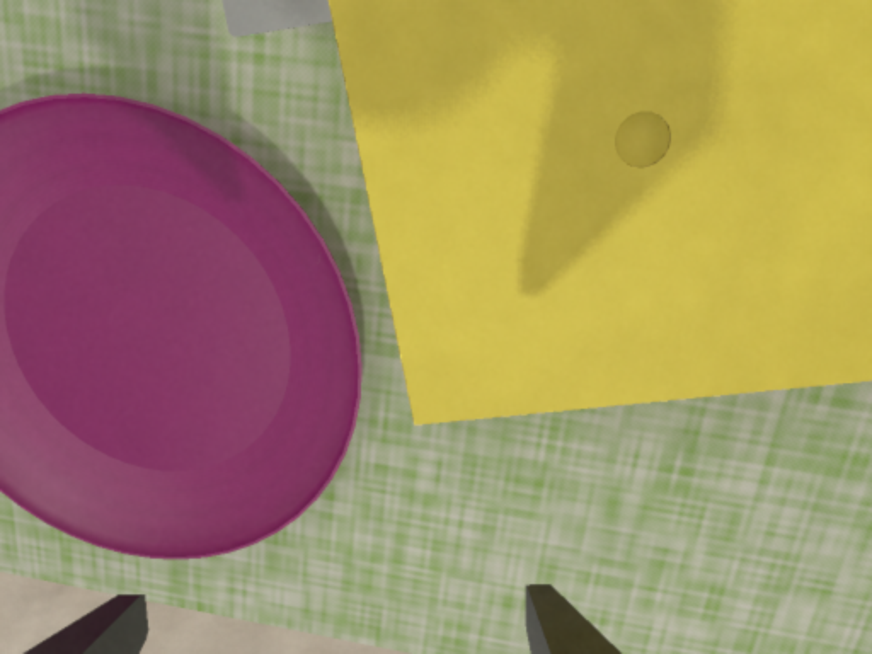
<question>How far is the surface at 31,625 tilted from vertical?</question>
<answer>0 degrees.</answer>
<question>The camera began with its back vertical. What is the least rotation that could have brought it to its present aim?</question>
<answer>69 degrees.</answer>
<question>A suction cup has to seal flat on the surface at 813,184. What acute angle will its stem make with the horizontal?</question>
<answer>90 degrees.</answer>
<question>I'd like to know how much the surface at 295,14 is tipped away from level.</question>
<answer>0 degrees.</answer>
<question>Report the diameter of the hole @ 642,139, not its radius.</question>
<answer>0.7 in.</answer>
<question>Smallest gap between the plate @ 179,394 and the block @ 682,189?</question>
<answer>0.9 in.</answer>
